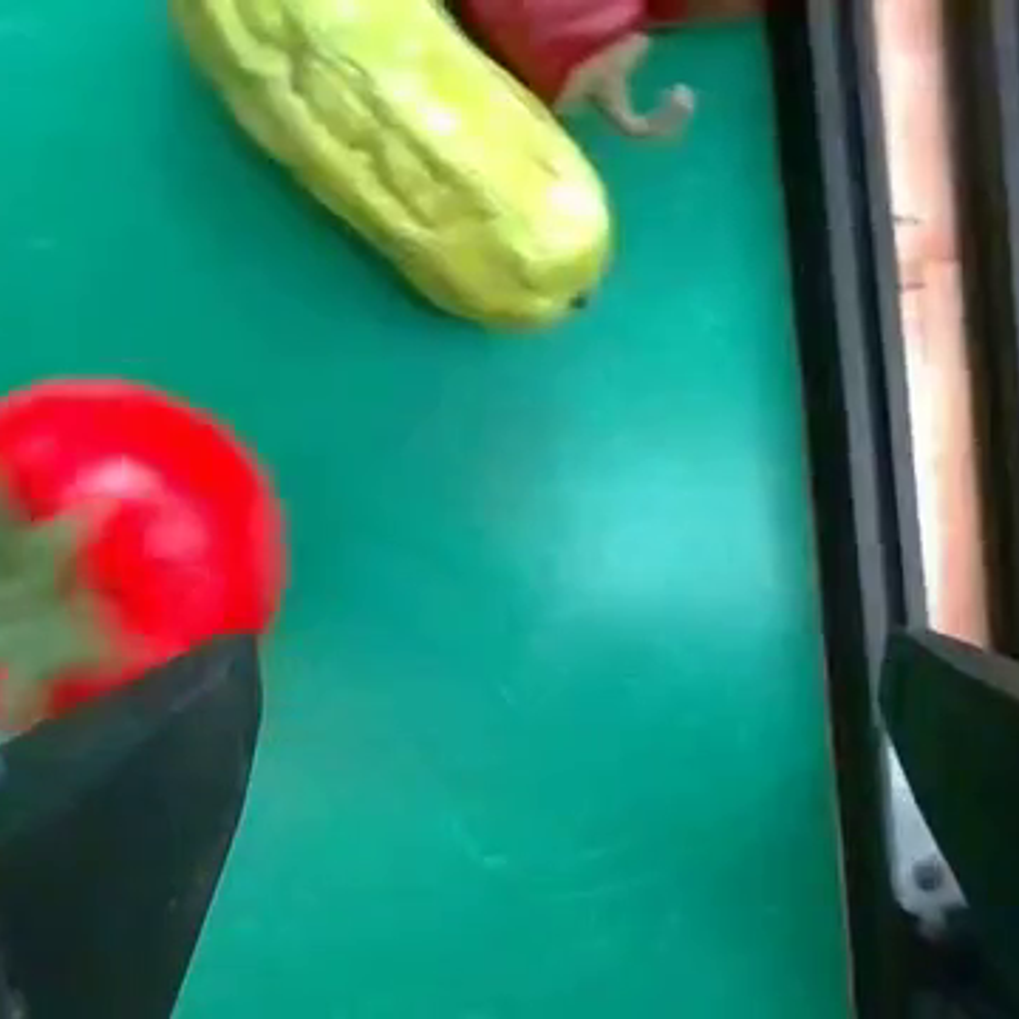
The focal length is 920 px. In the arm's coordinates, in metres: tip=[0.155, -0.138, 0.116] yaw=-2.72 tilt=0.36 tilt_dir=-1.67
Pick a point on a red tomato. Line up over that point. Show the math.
Red tomato: pixel (94, 547)
Spot straight below the gripper: (449, 559)
Gap right in the image ≈ -0.069 m
Gap up in the image ≈ 0.009 m
Image right, in the arm's axes = (cos(yaw), sin(yaw)) = (cos(-2.72), sin(-2.72)) = (-0.912, -0.409)
Image up, in the arm's axes = (-sin(yaw), cos(yaw)) = (0.409, -0.912)
Move = gap right * image right + gap up * image up = -0.069 * (-0.912, -0.409) + 0.009 * (0.409, -0.912) = (0.067, 0.020) m
New position = tip + move = (0.155, -0.138) + (0.067, 0.020) = (0.222, -0.118) m
Distance to move = sqrt(0.067^2 + 0.020^2) = 0.070 m
Lined up before the move (within 0.02 m)? 0.070 >= 0.02, so no
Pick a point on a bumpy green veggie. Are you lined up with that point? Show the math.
Bumpy green veggie: pixel (392, 128)
Spot straight below the gripper: (449, 559)
Gap right in the image ≈ -0.017 m
Gap up in the image ≈ 0.091 m
Image right, in the arm's axes = (cos(yaw), sin(yaw)) = (cos(-2.72), sin(-2.72)) = (-0.912, -0.409)
Image up, in the arm's axes = (-sin(yaw), cos(yaw)) = (0.409, -0.912)
Move = gap right * image right + gap up * image up = -0.017 * (-0.912, -0.409) + 0.091 * (0.409, -0.912) = (0.053, -0.076) m
New position = tip + move = (0.155, -0.138) + (0.053, -0.076) = (0.208, -0.214) m
Distance to move = sqrt(0.053^2 + (-0.076)^2) = 0.093 m
Lined up (within 0.02 m)? 0.093 >= 0.02, so no
